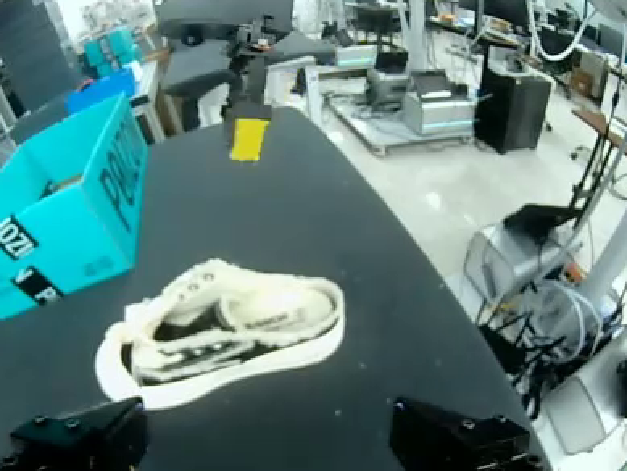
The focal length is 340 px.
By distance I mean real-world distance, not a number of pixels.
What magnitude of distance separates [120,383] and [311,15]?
15.756 feet

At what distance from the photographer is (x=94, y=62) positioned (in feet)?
4.768

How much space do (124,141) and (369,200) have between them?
43.6 cm

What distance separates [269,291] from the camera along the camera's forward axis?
323 mm

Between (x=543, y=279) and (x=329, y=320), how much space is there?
0.879 metres

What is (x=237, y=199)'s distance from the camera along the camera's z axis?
20.69 inches

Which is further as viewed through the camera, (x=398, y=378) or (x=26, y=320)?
(x=26, y=320)

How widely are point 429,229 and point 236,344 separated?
136.9 cm

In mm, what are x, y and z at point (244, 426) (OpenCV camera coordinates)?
(-61, 175, 274)

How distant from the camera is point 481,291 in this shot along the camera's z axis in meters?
1.092

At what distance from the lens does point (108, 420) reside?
2.67 inches

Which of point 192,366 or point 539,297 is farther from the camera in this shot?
point 539,297

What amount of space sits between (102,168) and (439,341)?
18.56 inches

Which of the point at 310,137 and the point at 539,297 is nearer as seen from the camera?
the point at 310,137

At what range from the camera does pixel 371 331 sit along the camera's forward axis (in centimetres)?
34.2

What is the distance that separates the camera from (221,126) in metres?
0.744

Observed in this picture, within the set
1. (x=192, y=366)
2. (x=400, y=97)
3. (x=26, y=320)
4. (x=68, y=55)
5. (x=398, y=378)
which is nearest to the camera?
(x=192, y=366)

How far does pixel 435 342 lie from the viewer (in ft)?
1.072

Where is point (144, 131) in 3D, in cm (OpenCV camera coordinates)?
(-70.1, -47.0, 128.8)

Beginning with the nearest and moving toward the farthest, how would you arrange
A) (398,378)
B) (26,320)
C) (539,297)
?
(398,378) → (26,320) → (539,297)

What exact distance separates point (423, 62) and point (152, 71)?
1650 mm

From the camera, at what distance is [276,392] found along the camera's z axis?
29.9 cm

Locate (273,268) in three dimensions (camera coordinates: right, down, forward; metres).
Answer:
(-0.049, 0.040, 0.414)
